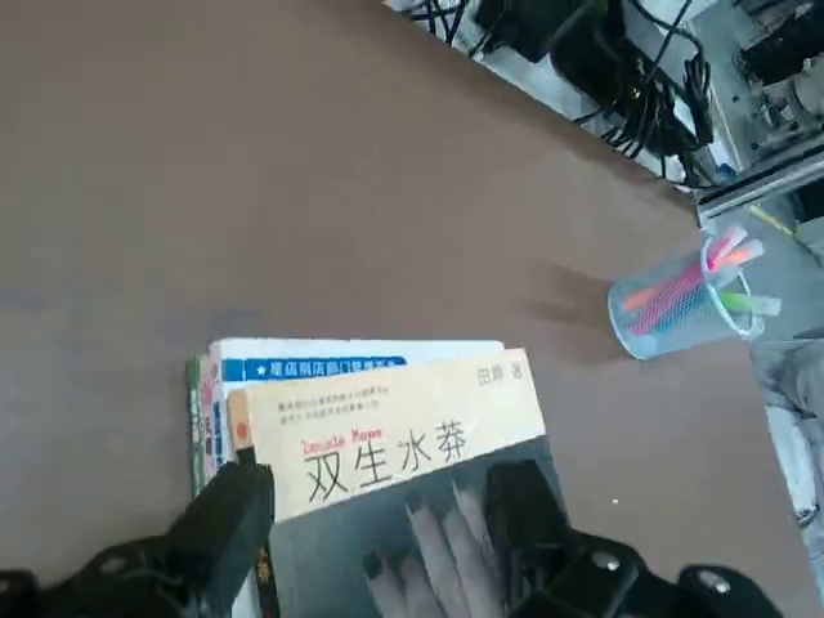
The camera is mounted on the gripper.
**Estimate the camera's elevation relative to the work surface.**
243 millimeters.

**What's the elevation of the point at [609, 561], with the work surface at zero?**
183 millimeters.

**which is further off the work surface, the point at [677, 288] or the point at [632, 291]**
The point at [677, 288].

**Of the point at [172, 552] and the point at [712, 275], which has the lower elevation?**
The point at [712, 275].

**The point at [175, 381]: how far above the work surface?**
0 millimeters.

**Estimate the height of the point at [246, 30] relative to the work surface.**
0 millimeters.

